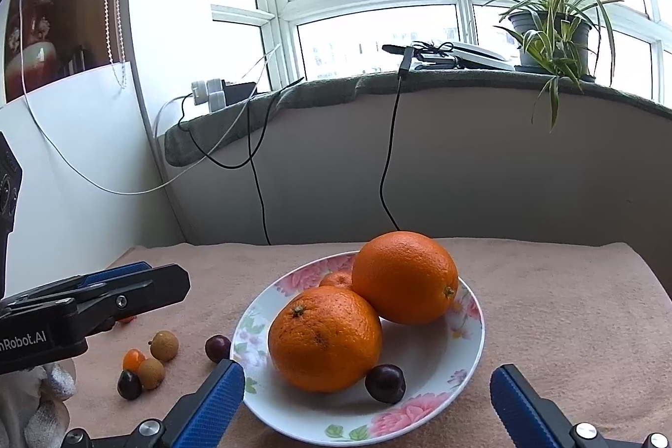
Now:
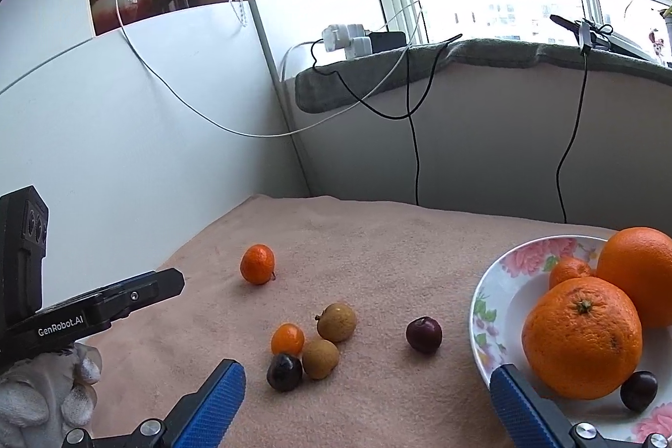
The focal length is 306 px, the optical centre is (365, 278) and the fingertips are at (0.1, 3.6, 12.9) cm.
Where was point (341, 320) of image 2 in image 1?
[163, 342]
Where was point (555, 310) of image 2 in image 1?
[279, 317]
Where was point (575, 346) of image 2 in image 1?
[284, 344]
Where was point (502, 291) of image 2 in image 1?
[273, 308]
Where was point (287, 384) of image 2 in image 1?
[131, 394]
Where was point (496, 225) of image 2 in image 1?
[303, 253]
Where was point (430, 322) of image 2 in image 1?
[222, 339]
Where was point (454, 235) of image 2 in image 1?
[265, 266]
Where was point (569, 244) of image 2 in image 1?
[348, 259]
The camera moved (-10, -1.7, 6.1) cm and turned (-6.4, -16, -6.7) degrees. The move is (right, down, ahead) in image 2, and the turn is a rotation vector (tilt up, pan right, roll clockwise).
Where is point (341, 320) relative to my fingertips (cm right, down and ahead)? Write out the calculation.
Match in image 1: (163, 342)
Lens distortion: too large to triangulate
Estimated depth ≈ 21.8 cm
Right of the camera = (x - centre x) · depth / focal length = (341 - 365) · 21.8 / 306 = -1.7 cm
Down from the camera = (y - centre y) · depth / focal length = (320 - 278) · 21.8 / 306 = 3.0 cm
Offset = (right, down, depth) - fingertips = (-1.7, 3.0, 21.8) - (0.1, 3.6, 12.9) = (-1.8, -0.6, 8.9) cm
Between the fingers? no
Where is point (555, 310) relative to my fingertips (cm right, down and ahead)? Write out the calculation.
Match in image 1: (279, 317)
Lens distortion: too large to triangulate
Estimated depth ≈ 13.6 cm
Right of the camera ≈ 9.9 cm
Down from the camera ≈ 1.7 cm
Offset = (right, down, depth) - fingertips = (9.9, 1.7, 13.6) - (0.1, 3.6, 12.9) = (9.8, -1.9, 0.7) cm
Between the fingers? no
